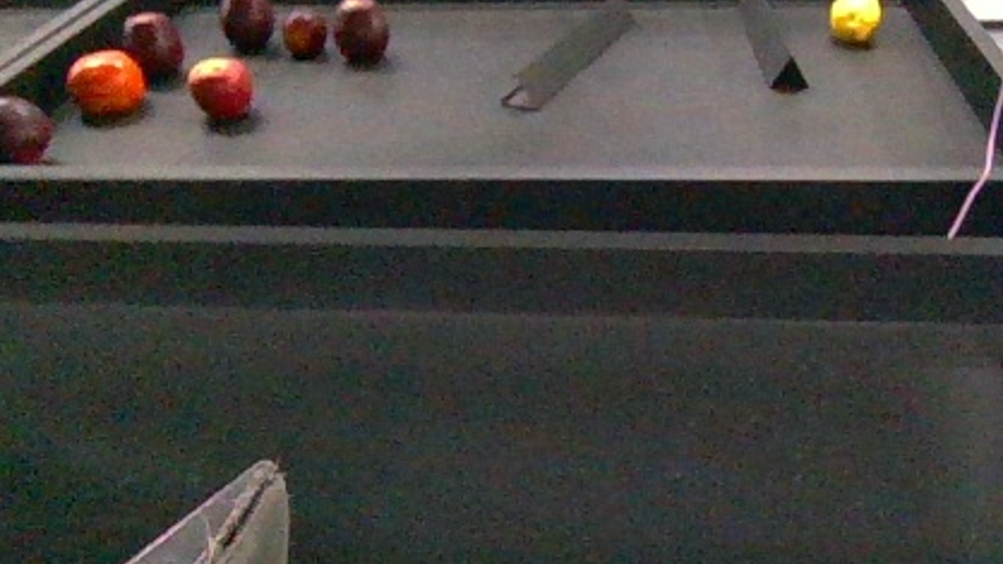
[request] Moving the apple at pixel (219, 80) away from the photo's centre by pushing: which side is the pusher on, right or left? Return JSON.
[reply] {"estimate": "right"}
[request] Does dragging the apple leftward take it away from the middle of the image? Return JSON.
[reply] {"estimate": "yes"}
